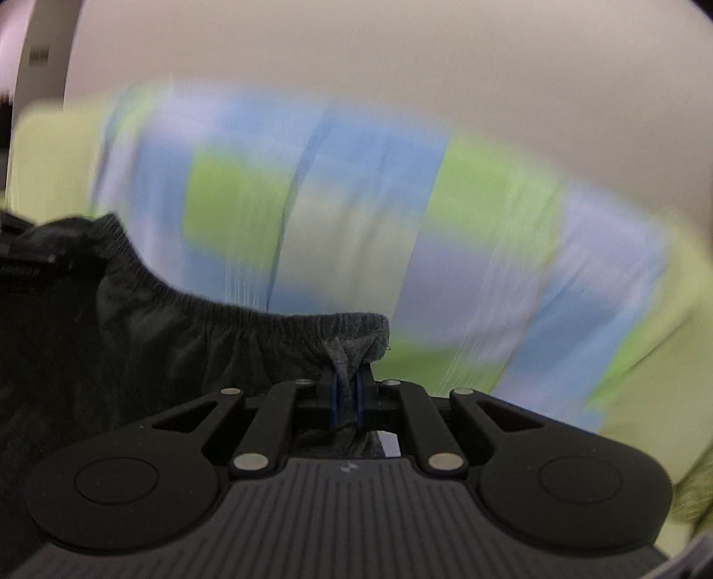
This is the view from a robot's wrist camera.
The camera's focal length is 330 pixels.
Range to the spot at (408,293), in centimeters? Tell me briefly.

The spot at (408,293) sits 45.5 cm from the camera.

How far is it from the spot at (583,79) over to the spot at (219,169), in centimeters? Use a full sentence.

The actual distance between the spot at (583,79) and the spot at (219,169) is close to 69.9 cm.

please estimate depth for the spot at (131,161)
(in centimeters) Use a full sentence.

The camera is separated from the spot at (131,161) by 49.4 cm.

